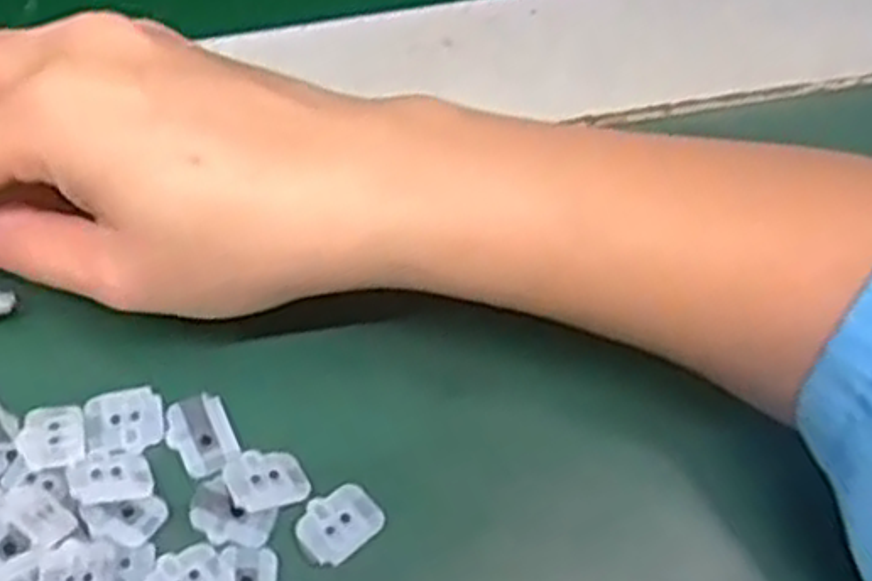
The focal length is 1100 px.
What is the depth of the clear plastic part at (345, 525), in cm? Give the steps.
Endpoints: (304, 552), (371, 496)
Real span ≈ 2.3 cm
Span in the image = √((371 - 304)² + (552 - 496)²) = 87 px
Distance = focal length × real span / span in the image = 1100 × 2.3 / 87 = 29.1 cm
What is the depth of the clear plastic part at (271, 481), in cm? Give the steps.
Endpoints: (222, 480), (309, 480)
Real span ≈ 2.3 cm
Span in the image = 309 - 222 = 87 px
Distance = focal length × real span / span in the image = 1100 × 2.3 / 87 = 29.1 cm
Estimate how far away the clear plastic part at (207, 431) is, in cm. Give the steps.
Endpoints: (185, 398), (217, 475)
Real span ≈ 2.2 cm
Span in the image = √((217 - 185)² + (475 - 398)²) = 83 px
Distance = focal length × real span / span in the image = 1100 × 2.2 / 83 = 29.2 cm
